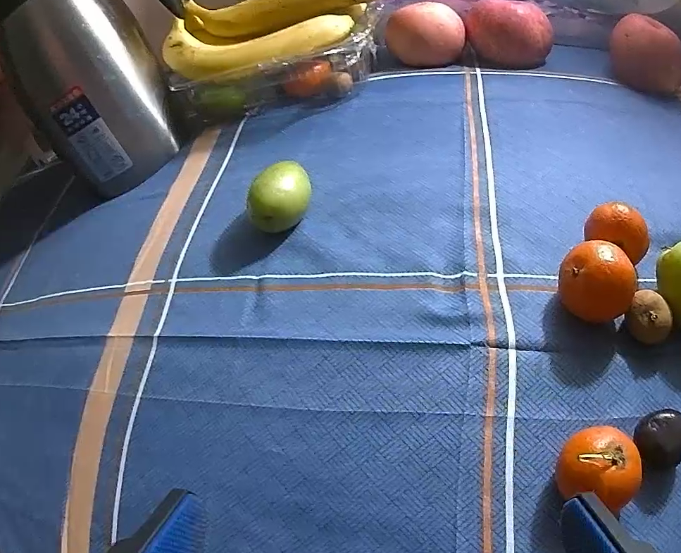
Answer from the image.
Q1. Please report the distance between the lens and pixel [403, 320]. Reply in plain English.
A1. In camera coordinates, pixel [403, 320] has a depth of 0.216 meters.

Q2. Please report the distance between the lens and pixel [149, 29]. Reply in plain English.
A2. In camera coordinates, pixel [149, 29] has a depth of 0.357 meters.

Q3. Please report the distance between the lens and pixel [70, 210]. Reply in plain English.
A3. In camera coordinates, pixel [70, 210] has a depth of 0.386 meters.

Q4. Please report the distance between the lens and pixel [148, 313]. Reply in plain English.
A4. In camera coordinates, pixel [148, 313] has a depth of 0.264 meters.

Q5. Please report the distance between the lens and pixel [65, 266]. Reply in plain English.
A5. In camera coordinates, pixel [65, 266] has a depth of 0.329 meters.

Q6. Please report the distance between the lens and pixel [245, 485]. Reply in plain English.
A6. In camera coordinates, pixel [245, 485] has a depth of 0.183 meters.

